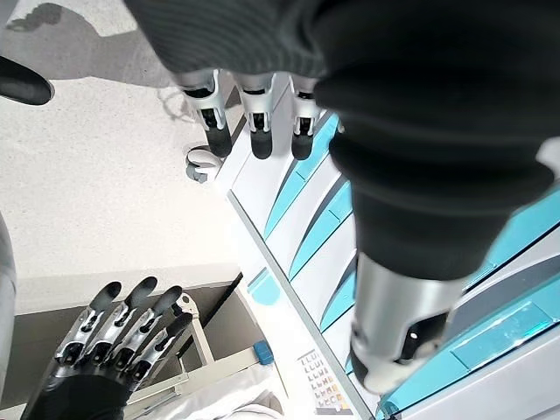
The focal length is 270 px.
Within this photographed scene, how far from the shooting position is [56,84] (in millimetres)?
627

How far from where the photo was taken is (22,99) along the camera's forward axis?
1.917ft

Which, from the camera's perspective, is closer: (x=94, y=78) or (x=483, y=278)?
(x=483, y=278)

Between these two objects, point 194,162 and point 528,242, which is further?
point 194,162

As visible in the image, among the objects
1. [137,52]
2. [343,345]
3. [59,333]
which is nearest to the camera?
[343,345]

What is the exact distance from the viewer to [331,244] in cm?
50.2

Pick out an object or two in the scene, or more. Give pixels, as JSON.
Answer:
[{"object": "drawer fronts", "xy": [307, 220]}]

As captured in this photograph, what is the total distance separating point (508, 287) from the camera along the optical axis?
322 mm

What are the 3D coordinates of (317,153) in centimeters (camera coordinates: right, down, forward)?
(8.5, -15.5, 53.7)

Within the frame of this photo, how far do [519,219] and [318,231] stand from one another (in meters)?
0.29

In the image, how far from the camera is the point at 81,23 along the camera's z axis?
579mm

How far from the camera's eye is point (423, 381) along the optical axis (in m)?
0.38

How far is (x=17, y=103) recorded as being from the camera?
2.016 ft

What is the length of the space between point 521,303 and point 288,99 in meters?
0.54

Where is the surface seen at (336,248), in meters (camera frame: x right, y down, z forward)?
(0.114, 0.031, 0.494)

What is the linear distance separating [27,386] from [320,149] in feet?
5.67

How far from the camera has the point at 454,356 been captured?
357mm

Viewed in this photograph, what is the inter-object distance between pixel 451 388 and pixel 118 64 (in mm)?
912
